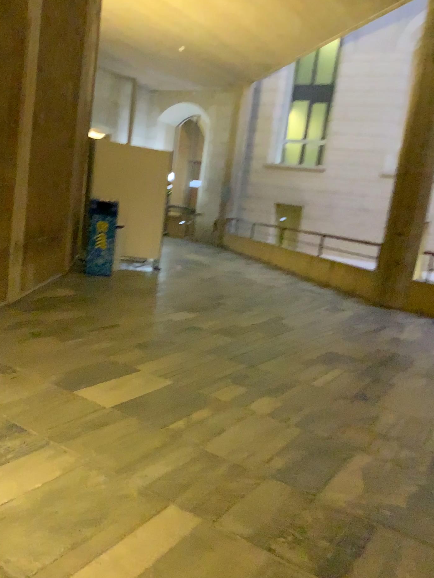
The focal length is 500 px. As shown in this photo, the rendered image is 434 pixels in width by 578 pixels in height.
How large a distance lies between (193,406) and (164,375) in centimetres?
49

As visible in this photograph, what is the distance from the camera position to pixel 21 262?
15.1 feet

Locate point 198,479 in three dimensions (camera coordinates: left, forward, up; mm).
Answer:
(79, 2083, -794)

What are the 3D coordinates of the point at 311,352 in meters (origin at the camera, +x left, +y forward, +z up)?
(-0.82, 4.38, -0.55)

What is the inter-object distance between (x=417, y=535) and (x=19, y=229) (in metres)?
3.81

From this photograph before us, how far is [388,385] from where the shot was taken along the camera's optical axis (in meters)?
3.74

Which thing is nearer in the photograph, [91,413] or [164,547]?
[164,547]

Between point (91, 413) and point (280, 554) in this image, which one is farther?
point (91, 413)

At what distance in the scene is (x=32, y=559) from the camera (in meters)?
1.52

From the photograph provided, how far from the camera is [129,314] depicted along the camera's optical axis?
15.4ft

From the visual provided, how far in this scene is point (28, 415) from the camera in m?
2.44

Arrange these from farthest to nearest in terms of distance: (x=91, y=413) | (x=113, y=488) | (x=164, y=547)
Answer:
(x=91, y=413), (x=113, y=488), (x=164, y=547)

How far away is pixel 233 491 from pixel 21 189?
3.33 meters

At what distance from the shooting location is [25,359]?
126 inches

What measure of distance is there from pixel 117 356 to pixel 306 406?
1341 millimetres

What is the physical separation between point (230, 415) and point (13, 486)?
4.09 ft

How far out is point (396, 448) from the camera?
266cm

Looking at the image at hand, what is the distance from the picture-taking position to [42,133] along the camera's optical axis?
472 cm

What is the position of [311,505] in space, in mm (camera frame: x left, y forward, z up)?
(-376, 2002, -865)

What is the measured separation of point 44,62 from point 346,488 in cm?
438

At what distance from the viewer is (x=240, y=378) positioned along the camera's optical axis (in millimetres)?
3455

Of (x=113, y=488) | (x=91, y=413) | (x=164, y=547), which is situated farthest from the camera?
(x=91, y=413)
